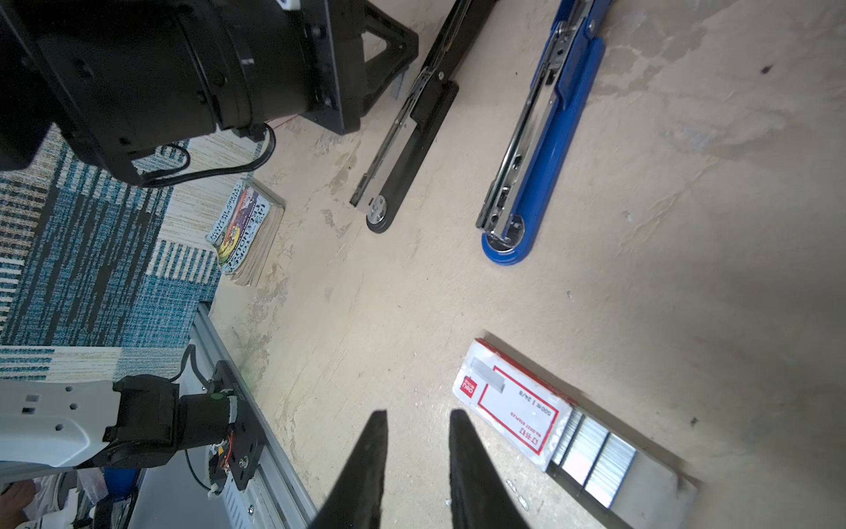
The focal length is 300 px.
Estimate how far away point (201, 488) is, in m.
0.450
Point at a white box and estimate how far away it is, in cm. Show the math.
Location: (512, 399)
Edge pixels: (494, 428), (531, 373)
Size in pixels = √((531 - 494)² + (428 - 373)²) = 66 px
Real size ≈ 4.0 cm
Distance from the camera = focal length · real size / size in pixels = 300 · 4.0 / 66 = 18.2 cm
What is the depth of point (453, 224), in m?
0.251
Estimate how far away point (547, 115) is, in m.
0.190
